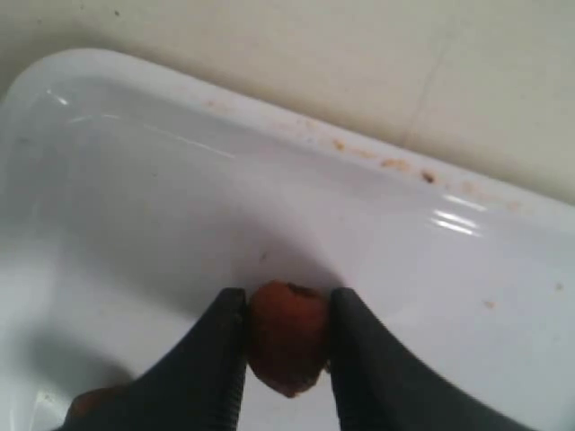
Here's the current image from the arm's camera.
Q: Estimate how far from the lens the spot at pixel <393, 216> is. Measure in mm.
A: 113 millimeters
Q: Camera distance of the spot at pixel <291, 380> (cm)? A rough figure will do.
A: 11 centimeters
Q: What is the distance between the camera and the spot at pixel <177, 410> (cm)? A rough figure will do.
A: 6 centimeters
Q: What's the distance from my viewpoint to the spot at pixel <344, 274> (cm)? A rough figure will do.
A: 12 centimeters
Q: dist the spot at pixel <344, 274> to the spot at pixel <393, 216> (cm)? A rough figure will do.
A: 2 centimeters
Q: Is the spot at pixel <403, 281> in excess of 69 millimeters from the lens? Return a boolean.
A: true
